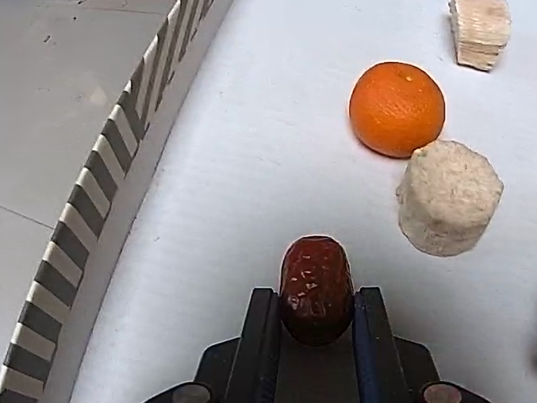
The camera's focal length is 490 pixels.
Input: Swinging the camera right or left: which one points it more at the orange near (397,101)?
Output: right
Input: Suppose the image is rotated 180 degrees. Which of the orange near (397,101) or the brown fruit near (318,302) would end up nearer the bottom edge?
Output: the orange
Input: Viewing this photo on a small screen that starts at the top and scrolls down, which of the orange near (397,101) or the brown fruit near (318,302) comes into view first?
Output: the orange
